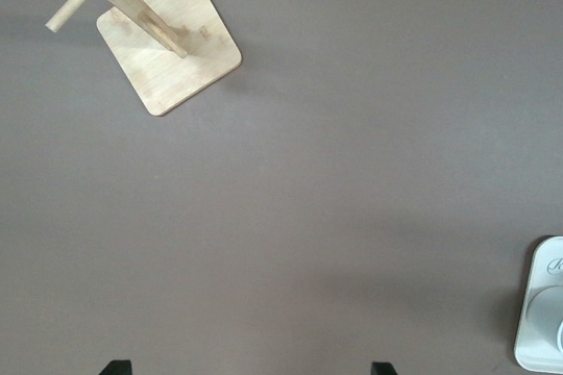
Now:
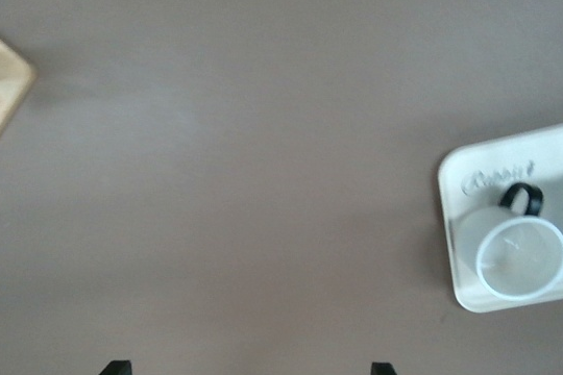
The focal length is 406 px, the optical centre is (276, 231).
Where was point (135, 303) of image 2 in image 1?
[241, 280]
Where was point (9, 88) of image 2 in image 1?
[216, 66]
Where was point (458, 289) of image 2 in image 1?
[518, 346]
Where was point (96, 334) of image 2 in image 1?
[193, 297]
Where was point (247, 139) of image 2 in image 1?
[395, 174]
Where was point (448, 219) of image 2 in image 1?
[530, 288]
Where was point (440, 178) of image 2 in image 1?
[535, 255]
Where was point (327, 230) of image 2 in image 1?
[430, 268]
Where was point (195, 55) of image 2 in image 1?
[379, 95]
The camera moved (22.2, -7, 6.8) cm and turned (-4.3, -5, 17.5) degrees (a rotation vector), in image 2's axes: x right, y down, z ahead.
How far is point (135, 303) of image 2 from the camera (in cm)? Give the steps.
Match in image 1: (241, 280)
Lens distortion: small
With the camera's turn undone = (241, 280) rotated by (4.3, 5, -17.5) degrees = (288, 252)
Disparity in x = 288 − 135 = 153 px
Pixels from centre = 288 − 276 = 12 px
Depth = (focal length × move right − pixels from centre × move ahead) ÷ disparity = (406 × 22.2 − 12 × 6.8) ÷ 153 = (9013.2 − 81.6) ÷ 153 = 8931.6 ÷ 153 = 58.4 cm
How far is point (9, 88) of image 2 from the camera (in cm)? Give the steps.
Match in image 1: (216, 66)
Lens distortion: small
With the camera's turn undone = (216, 66) rotated by (4.3, 5, -17.5) degrees = (198, 54)
Disparity in x = 198 − 9 = 189 px
Pixels from centre = 198 − 276 = -78 px
Depth = (focal length × move right − pixels from centre × move ahead) ÷ disparity = (406 × 22.2 − (-78) × 6.8) ÷ 189 = (9013.2 − (-530.4)) ÷ 189 = 9543.6 ÷ 189 = 50.5 cm
